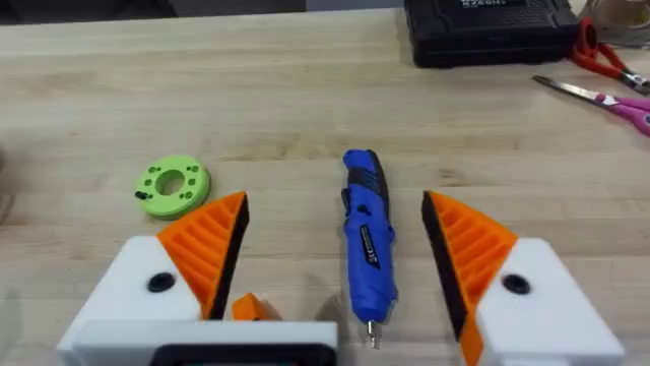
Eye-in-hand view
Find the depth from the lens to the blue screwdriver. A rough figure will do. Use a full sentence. The blue screwdriver sits 16 in from the camera.
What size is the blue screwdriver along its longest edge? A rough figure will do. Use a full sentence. At its longest, the blue screwdriver measures roughly 9 in.
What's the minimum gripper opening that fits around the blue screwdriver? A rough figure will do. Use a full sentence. From the image, the width of the blue screwdriver is estimated at 2 in.
